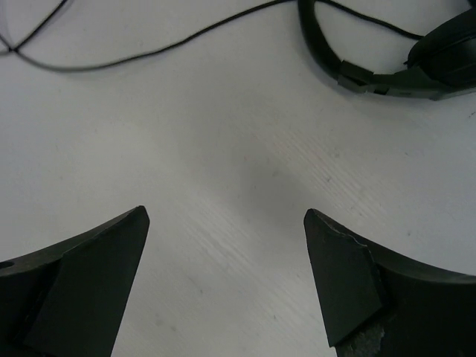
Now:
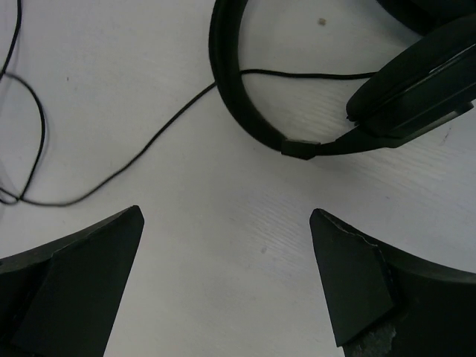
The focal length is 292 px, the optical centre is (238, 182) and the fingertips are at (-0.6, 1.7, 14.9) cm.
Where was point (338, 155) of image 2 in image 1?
[388, 96]
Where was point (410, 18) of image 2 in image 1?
out of view
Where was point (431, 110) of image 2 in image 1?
out of view
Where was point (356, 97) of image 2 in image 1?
[427, 36]
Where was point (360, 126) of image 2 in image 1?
[421, 64]
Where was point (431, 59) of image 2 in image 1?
out of view
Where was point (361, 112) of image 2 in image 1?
[428, 50]
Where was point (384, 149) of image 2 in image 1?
[424, 103]
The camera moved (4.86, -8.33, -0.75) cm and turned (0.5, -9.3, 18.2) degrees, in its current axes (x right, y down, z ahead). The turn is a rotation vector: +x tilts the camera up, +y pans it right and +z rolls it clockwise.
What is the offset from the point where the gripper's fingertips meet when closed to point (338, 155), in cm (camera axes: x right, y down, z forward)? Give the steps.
In image 1: (388, 96)
Lens distortion: small
With the camera's turn undone = (388, 96) rotated by (-0.5, 9.3, -18.2) degrees = (413, 36)
Parallax in y = 36 - 155 = -119 px
Pixels from centre = 36 - 182 = -146 px
Depth = (focal length * move down - pixels from centre * move ahead) / parallax = (292 * (-8.33) - (-146) * (-0.75)) / (-119) = (-2432.36 - 109.5) / (-119) = -2541.86 / (-119) = 21.4 cm
Right of the camera = (x - centre x) * depth / focal length = (338 - 238) * 21.4 / 292 = 7.3 cm
Down from the camera = (y - centre y) * depth / focal length = (155 - 182) * 21.4 / 292 = -2.0 cm
From the fingertips = (right, down, depth) - fingertips = (7.3, -2.0, 21.4) - (-0.6, 1.7, 14.9) = (7.9, -3.7, 6.5) cm
Between the fingers? no
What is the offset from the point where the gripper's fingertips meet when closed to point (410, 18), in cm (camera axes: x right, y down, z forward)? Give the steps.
In image 1: out of view, so can't triangulate
Depth: about 20.1 cm
Right of the camera: about 12.0 cm
Down from the camera: about -11.5 cm
From the fingertips = (right, down, depth) - fingertips = (12.0, -11.5, 20.1) - (-0.6, 1.7, 14.9) = (12.6, -13.2, 5.2) cm
Between the fingers? no
